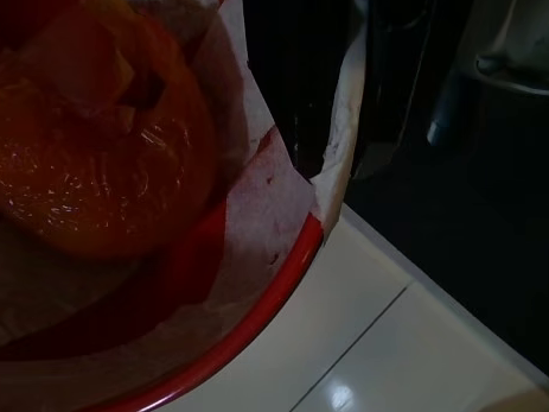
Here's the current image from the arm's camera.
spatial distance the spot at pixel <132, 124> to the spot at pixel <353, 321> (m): 0.573
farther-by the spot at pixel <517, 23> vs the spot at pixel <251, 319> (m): 0.188
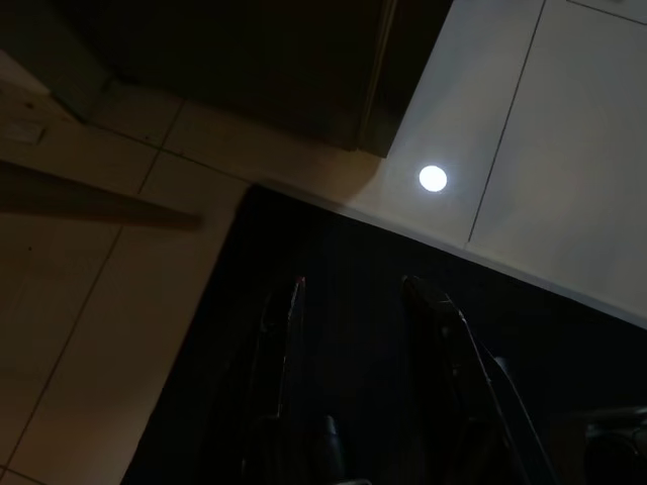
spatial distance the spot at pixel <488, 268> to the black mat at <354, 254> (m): 0.240
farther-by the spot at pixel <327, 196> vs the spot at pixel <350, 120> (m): 0.115
